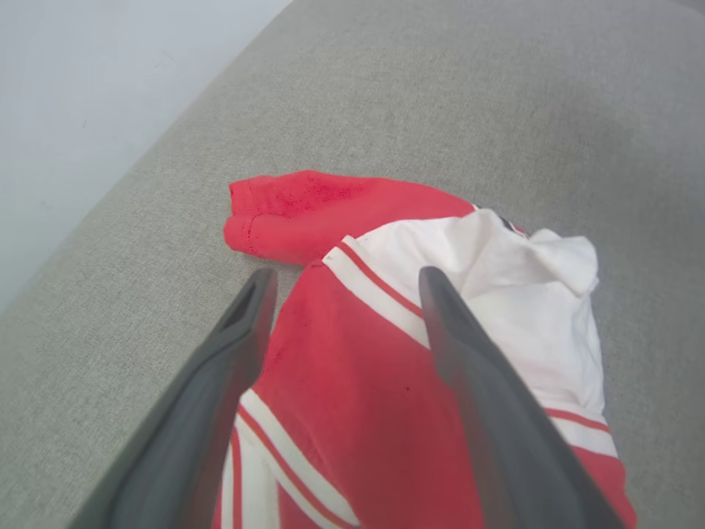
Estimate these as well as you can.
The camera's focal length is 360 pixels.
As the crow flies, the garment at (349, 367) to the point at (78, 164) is 52 centimetres.
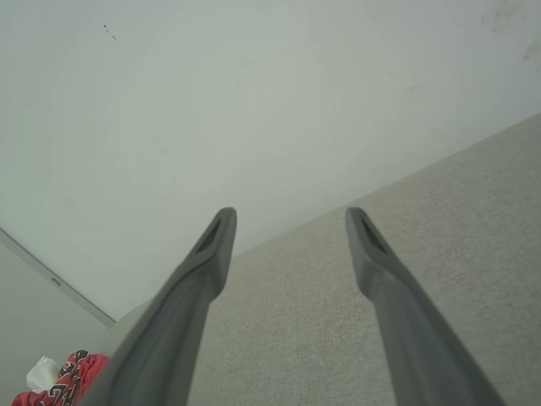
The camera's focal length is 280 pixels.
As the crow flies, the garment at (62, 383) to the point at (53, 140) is 59 centimetres.
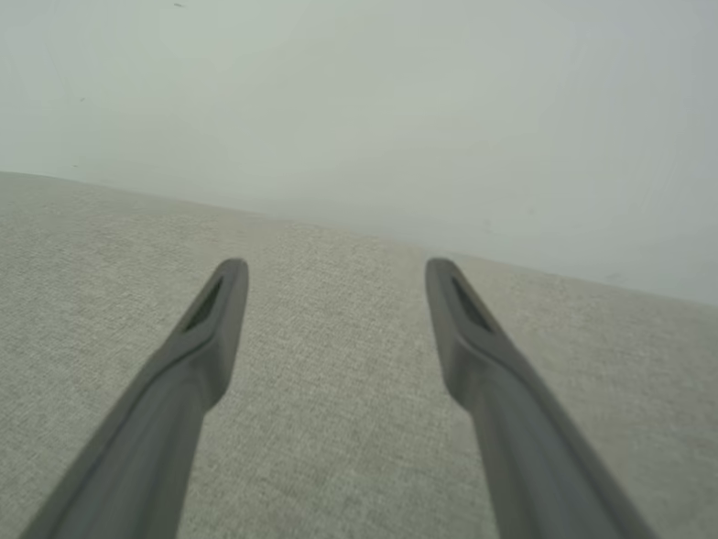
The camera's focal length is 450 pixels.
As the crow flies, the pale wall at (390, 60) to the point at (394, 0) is 5 centimetres.
